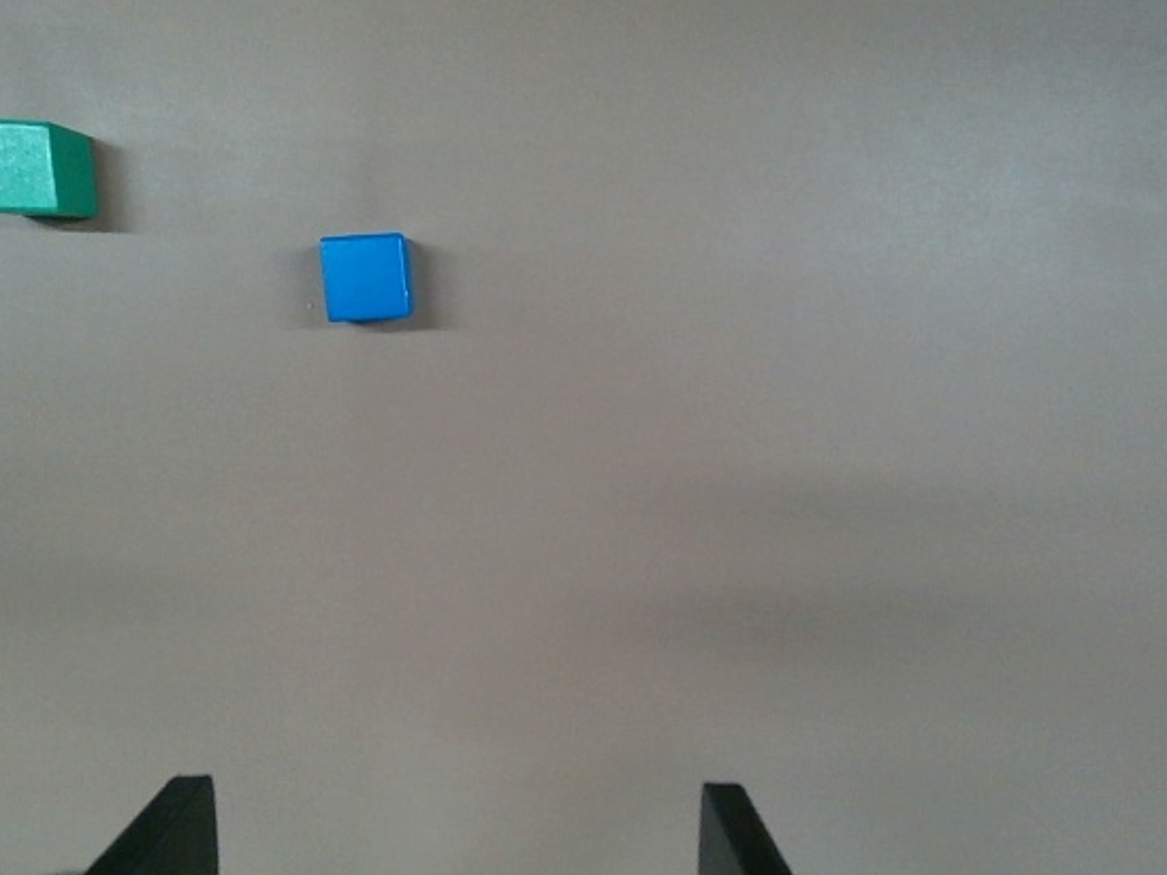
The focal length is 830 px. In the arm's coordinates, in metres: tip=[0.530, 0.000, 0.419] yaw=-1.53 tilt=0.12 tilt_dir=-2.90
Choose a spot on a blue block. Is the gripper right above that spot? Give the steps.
Blue block: pixel (368, 267)
Where the gripper would land: (485, 447)
Offset right in the image ≈ -0.067 m
Offset up in the image ≈ 0.118 m
Image right, in the arm's axes = (cos(yaw), sin(yaw)) = (cos(-1.53), sin(-1.53)) = (0.041, -0.999)
Image up, in the arm's axes = (-sin(yaw), cos(yaw)) = (0.999, 0.041)
Move = offset right × image right + offset up × image up = -0.067 × (0.041, -0.999) + 0.118 × (0.999, 0.041) = (0.115, 0.072) m
Goal = tip + move = (0.530, 0.000) + (0.115, 0.072) = (0.645, 0.072) m
Length of the move = √(0.115² + 0.072²) = 0.136 m
Lined up (within 0.02 m)? 0.136 ≥ 0.02, so no
